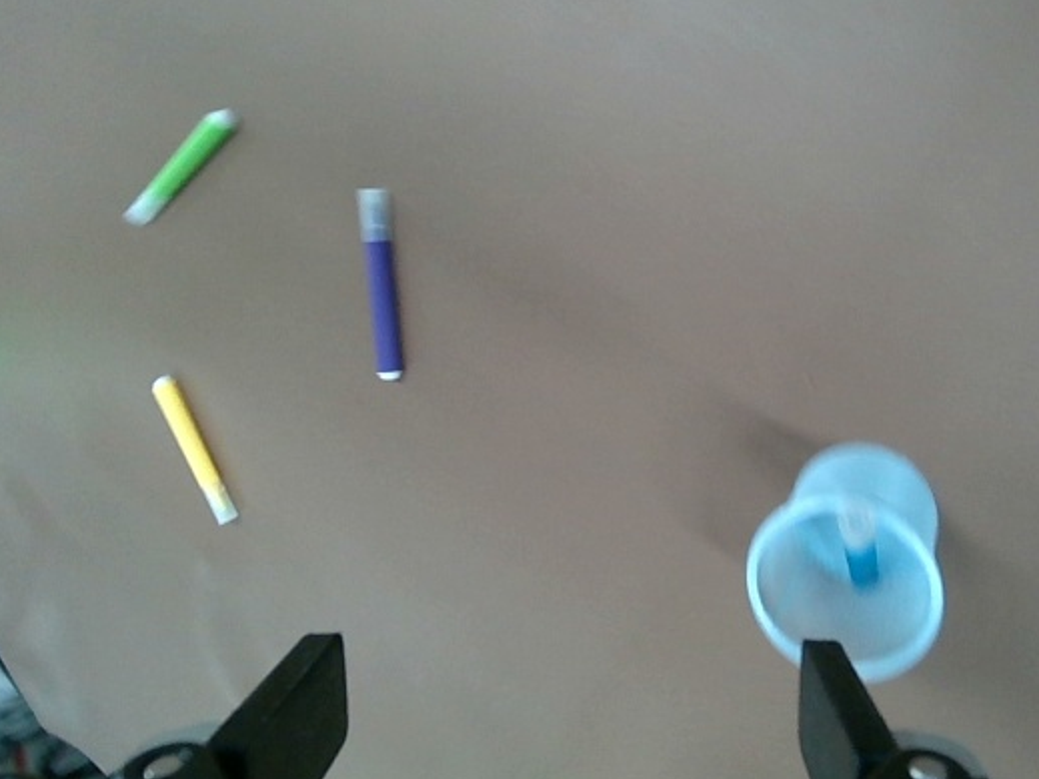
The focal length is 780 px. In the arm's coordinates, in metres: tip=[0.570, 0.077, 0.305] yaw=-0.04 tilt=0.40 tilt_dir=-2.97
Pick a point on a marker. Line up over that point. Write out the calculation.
Marker: pixel (859, 553)
Going straight down, the gripper lands at: (813, 379)
Gap right in the picture ≈ 0.031 m
Gap up in the picture ≈ -0.097 m
Picture right, in the arm's axes = (cos(yaw), sin(yaw)) = (cos(-0.04), sin(-0.04)) = (0.999, -0.040)
Picture up, in the arm's axes = (-sin(yaw), cos(yaw)) = (0.040, 0.999)
Move = gap right × picture right + gap up × picture up = 0.031 × (0.999, -0.040) + (-0.097) × (0.040, 0.999) = (0.027, -0.098) m
Target = tip + move = (0.570, 0.077) + (0.027, -0.098) = (0.597, -0.021) m
Distance to move = √(0.027² + (-0.098)²) = 0.102 m
Lined up to begin with (within 0.02 m)? 0.102 ≥ 0.02, so no
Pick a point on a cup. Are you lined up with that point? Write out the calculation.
Cup: pixel (887, 635)
Going straight down, the gripper lands at: (813, 379)
Gap right in the picture ≈ 0.051 m
Gap up in the picture ≈ -0.111 m
Picture right, in the arm's axes = (cos(yaw), sin(yaw)) = (cos(-0.04), sin(-0.04)) = (0.999, -0.040)
Picture up, in the arm's axes = (-sin(yaw), cos(yaw)) = (0.040, 0.999)
Move = gap right × picture right + gap up × picture up = 0.051 × (0.999, -0.040) + (-0.111) × (0.040, 0.999) = (0.047, -0.113) m
Target = tip + move = (0.570, 0.077) + (0.047, -0.113) = (0.617, -0.036) m
Distance to move = √(0.047² + (-0.113)²) = 0.122 m
Lined up (within 0.02 m)? 0.122 ≥ 0.02, so no
